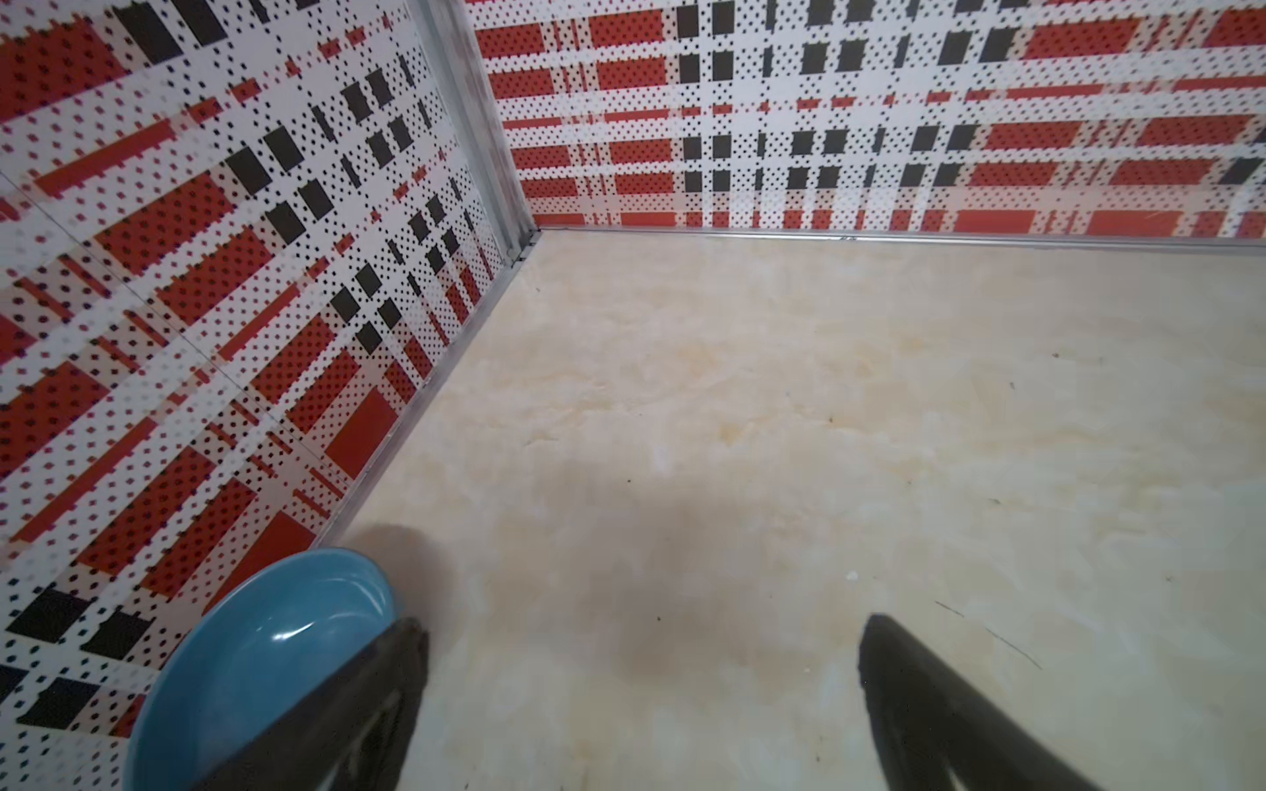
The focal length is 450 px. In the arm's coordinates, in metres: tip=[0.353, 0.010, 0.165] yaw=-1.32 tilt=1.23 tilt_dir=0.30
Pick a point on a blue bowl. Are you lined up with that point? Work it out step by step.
Blue bowl: pixel (268, 658)
Spot straight below the gripper: (680, 758)
Error right in the image ≈ -0.217 m
Error up in the image ≈ 0.043 m
Image right, in the arm's axes = (cos(yaw), sin(yaw)) = (cos(-1.32), sin(-1.32)) = (0.248, -0.969)
Image up, in the arm's axes = (-sin(yaw), cos(yaw)) = (0.969, 0.248)
Move = error right × image right + error up × image up = -0.217 × (0.248, -0.969) + 0.043 × (0.969, 0.248) = (-0.012, 0.221) m
Goal = tip + move = (0.353, 0.010) + (-0.012, 0.221) = (0.341, 0.231) m
Length of the move = √((-0.012)² + 0.221²) = 0.221 m
Lined up (within 0.02 m)? 0.221 ≥ 0.02, so no
